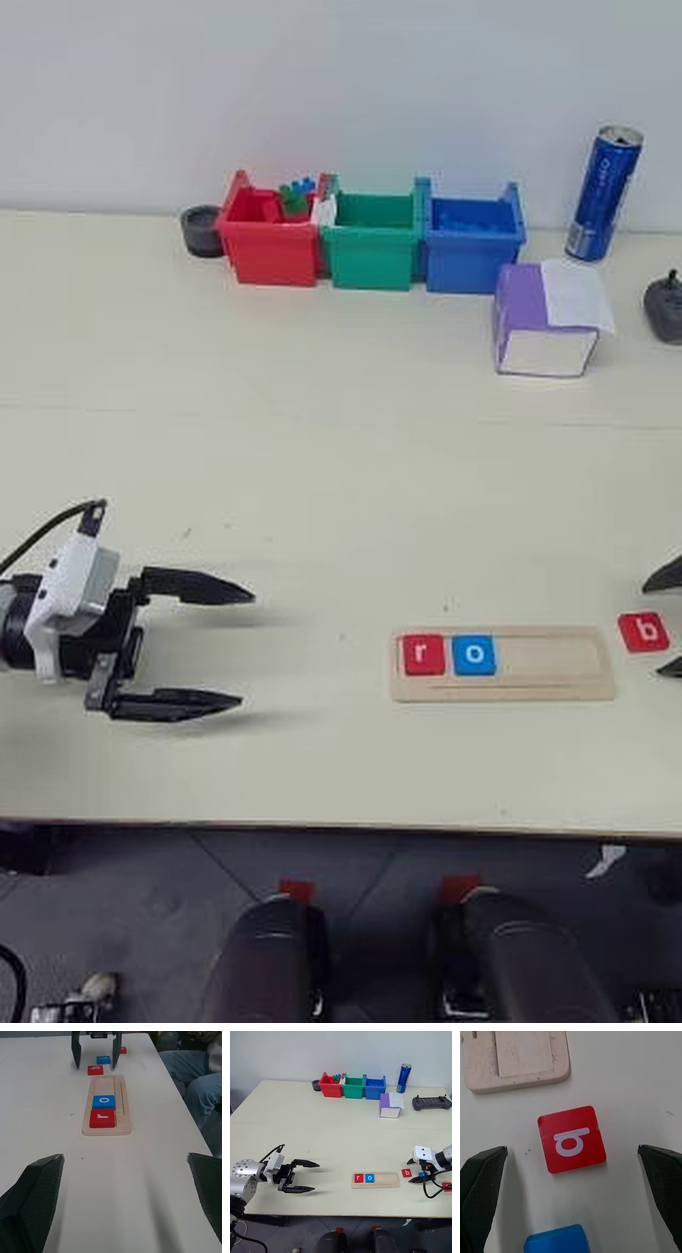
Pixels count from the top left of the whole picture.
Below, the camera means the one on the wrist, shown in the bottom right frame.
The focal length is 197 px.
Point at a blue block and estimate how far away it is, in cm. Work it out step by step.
Location: (557, 1239)
Edges: (527, 1238), (586, 1238)
Span in the image = 586 - 527 = 59 px
Actual span: about 3.4 cm
Depth = focal length * actual span / span in the image = 197 * 3.4 / 59 = 11.4 cm
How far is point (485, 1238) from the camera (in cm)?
7.4
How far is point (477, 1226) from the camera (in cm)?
6.6
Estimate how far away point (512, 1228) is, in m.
0.117
